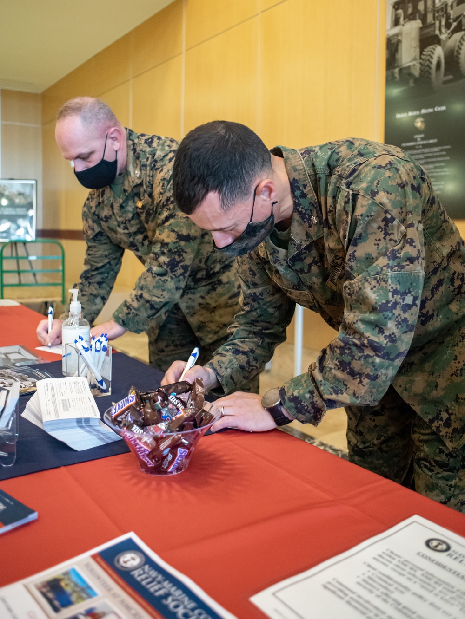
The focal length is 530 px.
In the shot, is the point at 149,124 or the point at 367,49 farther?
the point at 149,124

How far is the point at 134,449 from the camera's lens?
0.85 m

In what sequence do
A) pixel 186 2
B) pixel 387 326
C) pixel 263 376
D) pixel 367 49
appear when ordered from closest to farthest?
pixel 387 326, pixel 367 49, pixel 263 376, pixel 186 2

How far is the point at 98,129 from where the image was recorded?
1800 millimetres

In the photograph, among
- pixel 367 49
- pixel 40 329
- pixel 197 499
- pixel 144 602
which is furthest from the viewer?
pixel 367 49

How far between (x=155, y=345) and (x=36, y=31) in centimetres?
501

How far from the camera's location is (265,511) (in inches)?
29.6

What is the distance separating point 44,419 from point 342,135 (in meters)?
2.97

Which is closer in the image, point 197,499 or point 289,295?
point 197,499

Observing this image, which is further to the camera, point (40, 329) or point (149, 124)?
point (149, 124)

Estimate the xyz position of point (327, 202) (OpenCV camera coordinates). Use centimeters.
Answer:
(20, -22, 111)

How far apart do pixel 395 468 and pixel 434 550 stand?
2.61 ft

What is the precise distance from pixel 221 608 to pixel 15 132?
911 cm

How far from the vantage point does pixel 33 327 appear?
2088 mm

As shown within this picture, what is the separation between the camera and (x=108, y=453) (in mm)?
941

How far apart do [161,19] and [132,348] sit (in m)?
3.22

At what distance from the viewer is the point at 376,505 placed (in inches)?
30.4

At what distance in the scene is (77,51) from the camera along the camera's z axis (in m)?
6.37

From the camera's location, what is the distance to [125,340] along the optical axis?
5.31m

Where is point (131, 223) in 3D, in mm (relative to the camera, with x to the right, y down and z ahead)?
(-382, -327, 2016)

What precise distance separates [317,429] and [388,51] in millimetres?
2162

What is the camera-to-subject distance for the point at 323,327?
369 centimetres

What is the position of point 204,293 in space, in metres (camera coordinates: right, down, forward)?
(-0.10, -0.06, 2.02)
